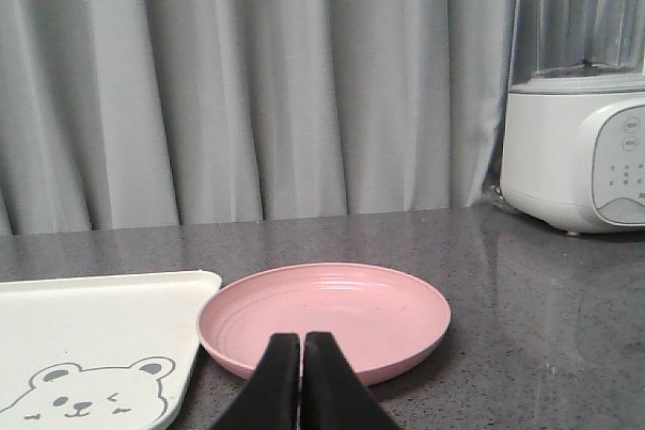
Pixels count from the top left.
Prompt: Where does the pink plate seen at (325, 316) sit laterally compared with the fingertips (m)?
Response: right by 0.024

Prompt: How far forward is the pink plate seen at (325, 316), measured from the fingertips along where the gripper points (m)? Digits only.
Response: 0.299

